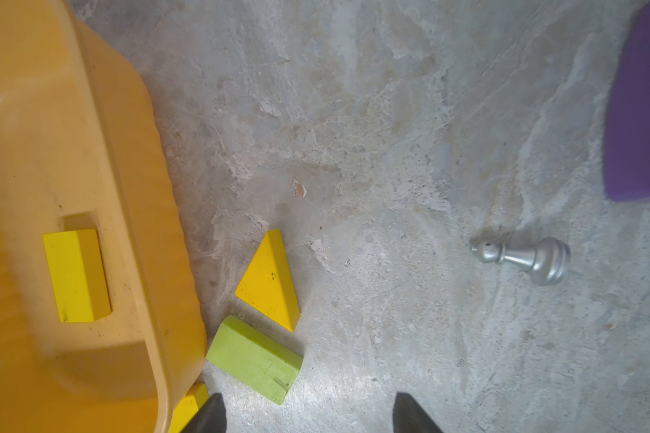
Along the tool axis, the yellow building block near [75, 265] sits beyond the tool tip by 10 cm.
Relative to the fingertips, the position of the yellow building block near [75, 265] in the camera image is higher.
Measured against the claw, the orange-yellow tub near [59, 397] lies left.
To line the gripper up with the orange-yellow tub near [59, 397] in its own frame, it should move 19 cm left and 10 cm down.
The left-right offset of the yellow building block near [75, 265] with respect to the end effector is 16 cm left.
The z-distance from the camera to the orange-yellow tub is 21 cm.
